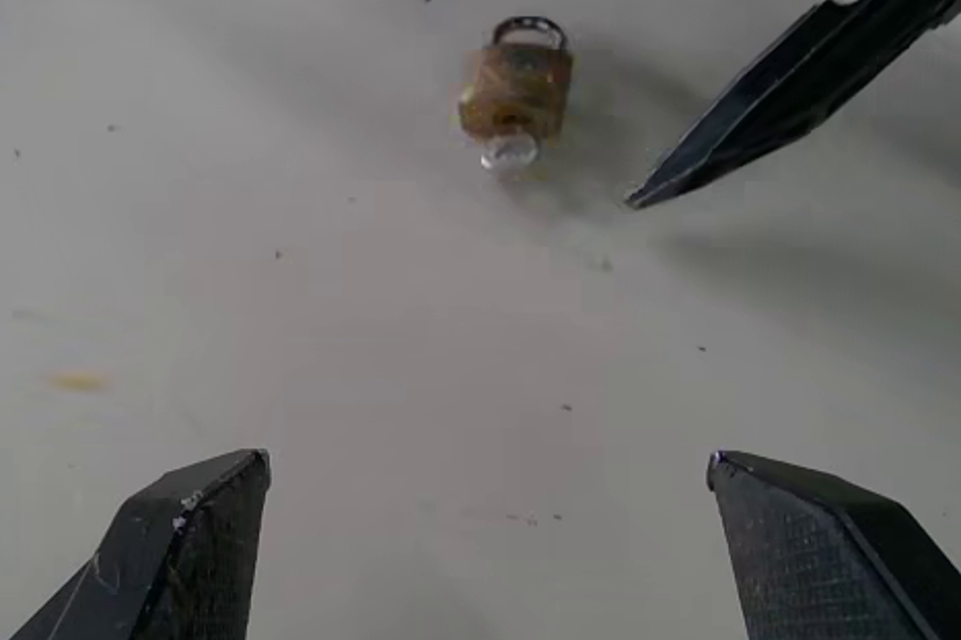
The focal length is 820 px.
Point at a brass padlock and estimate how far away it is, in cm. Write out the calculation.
Location: (513, 87)
Edge pixels: (466, 80), (566, 105)
Apparent size = sqrt((566 - 466)^2 + (105 - 80)^2) = 103 px
True size ≈ 2.5 cm
Depth = focal length * true size / apparent size = 820 * 2.5 / 103 = 19.9 cm
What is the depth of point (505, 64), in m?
0.192
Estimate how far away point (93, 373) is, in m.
0.156
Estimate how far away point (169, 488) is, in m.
0.084
